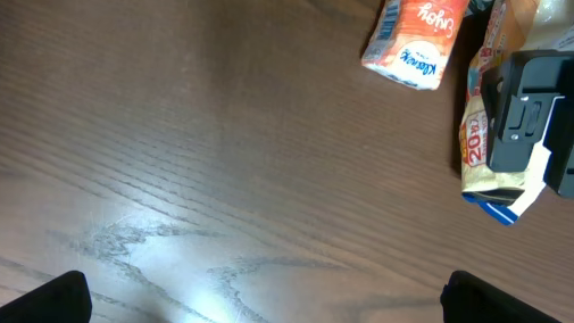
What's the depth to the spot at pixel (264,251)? 29.0 cm
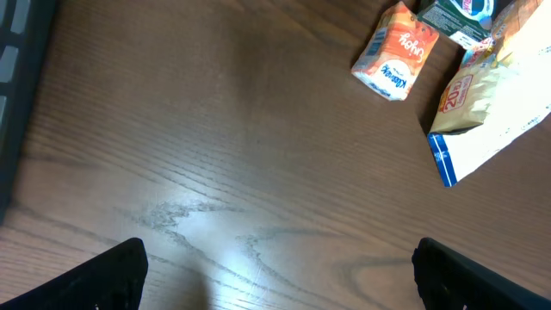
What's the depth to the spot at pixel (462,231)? 32.6 cm
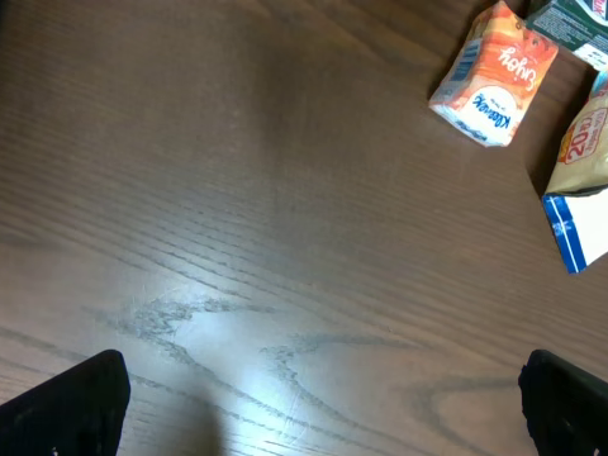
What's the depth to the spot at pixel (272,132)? 26.7 cm
